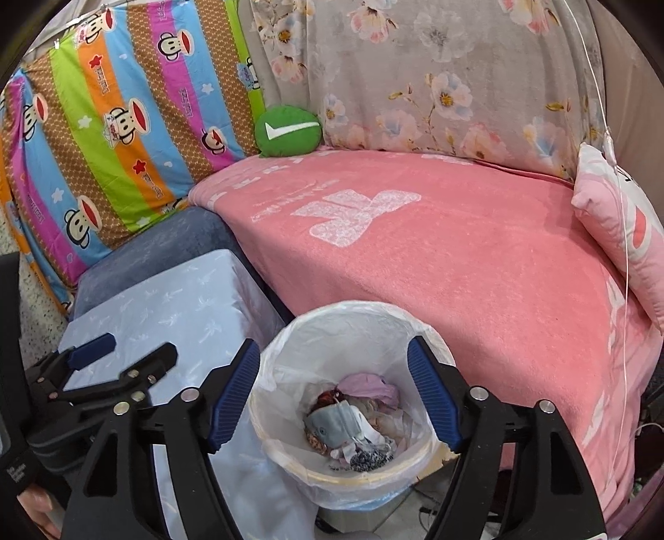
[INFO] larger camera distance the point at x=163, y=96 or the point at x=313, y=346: point at x=163, y=96
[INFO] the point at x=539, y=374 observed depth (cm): 21.0
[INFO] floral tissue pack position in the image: No floral tissue pack visible.
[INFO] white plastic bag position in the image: x=291, y=366
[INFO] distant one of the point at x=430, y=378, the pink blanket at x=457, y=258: pink blanket at x=457, y=258
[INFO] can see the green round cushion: True.
